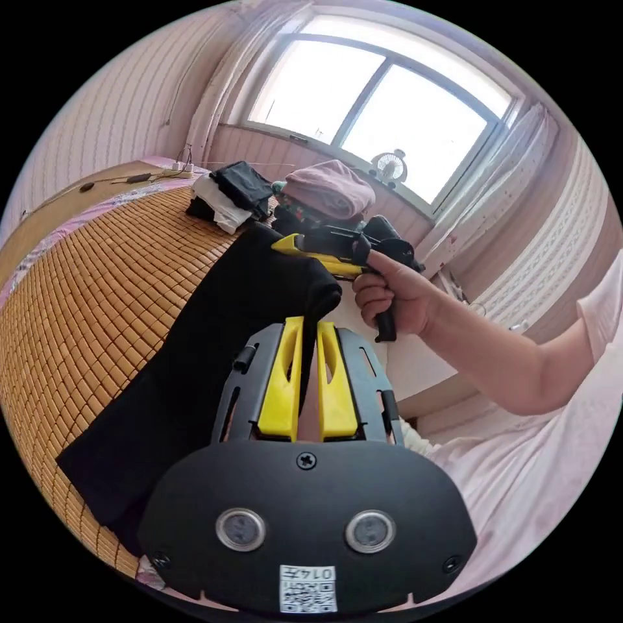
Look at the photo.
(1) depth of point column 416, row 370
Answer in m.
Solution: ~1.001 meters
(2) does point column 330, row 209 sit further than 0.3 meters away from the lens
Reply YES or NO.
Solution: YES
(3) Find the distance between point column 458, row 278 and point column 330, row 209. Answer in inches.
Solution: ~60.7 inches
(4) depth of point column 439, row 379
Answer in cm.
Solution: ~80.1 centimeters
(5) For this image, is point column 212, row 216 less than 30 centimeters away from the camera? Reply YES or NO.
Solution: NO
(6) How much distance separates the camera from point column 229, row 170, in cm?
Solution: ~54.0 centimeters
